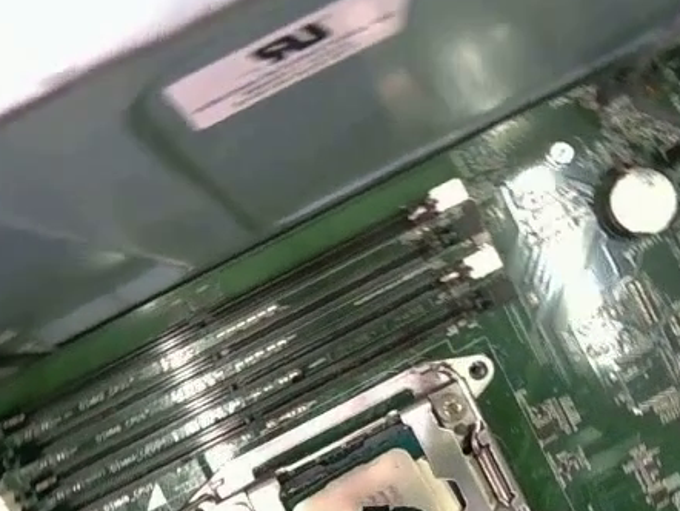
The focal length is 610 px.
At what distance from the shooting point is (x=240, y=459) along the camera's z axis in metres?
0.177

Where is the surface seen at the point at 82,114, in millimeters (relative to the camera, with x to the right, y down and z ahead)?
(-27, -15, 65)

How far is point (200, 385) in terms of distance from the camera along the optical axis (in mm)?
179

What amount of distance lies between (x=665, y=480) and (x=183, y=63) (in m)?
0.185

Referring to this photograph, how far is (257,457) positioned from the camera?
0.177 m

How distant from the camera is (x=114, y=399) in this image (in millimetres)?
178

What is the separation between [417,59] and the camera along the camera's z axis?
9.9 centimetres

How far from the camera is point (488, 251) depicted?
0.543 ft

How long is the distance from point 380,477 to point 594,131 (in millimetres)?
122

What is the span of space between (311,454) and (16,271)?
0.328ft

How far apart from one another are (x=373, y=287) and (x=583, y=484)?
0.288ft

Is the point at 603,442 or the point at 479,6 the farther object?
the point at 603,442

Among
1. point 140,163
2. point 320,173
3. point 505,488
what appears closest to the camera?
point 140,163

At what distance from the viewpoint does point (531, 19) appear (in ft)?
0.359

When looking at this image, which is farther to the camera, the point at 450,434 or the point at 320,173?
the point at 450,434

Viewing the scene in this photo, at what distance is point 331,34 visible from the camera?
0.075 m

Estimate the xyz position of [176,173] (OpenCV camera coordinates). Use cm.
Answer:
(-2.5, -1.2, 9.5)

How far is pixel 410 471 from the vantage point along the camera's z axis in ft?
0.561

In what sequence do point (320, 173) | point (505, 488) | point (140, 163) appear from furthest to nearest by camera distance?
point (505, 488), point (320, 173), point (140, 163)

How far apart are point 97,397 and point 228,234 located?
0.067 metres

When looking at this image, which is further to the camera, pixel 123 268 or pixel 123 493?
pixel 123 493

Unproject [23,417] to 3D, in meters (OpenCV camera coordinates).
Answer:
(-0.092, 0.047, 0.175)

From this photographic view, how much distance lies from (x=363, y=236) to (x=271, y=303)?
3.4 cm
